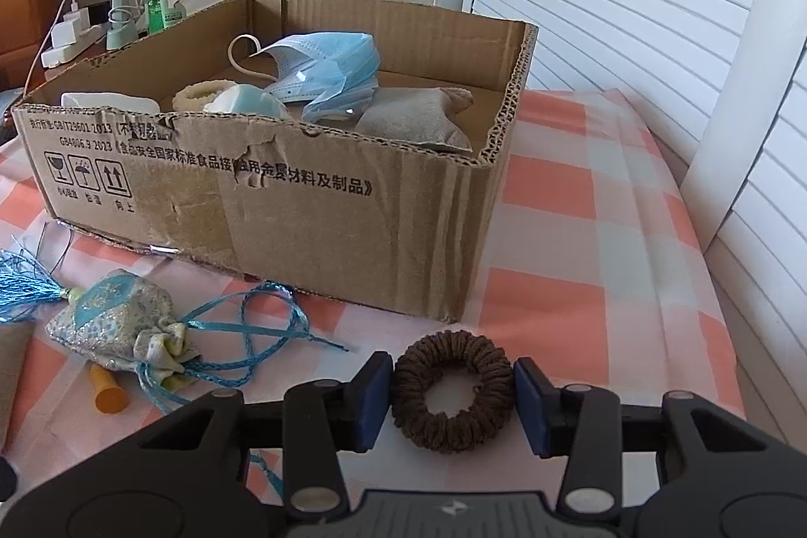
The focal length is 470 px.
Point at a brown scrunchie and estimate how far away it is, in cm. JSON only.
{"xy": [423, 363], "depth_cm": 14.1}
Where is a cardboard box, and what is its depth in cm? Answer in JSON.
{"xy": [315, 209], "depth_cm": 15.7}
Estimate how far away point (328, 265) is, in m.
0.17
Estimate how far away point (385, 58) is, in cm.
35.8
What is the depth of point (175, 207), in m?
0.17
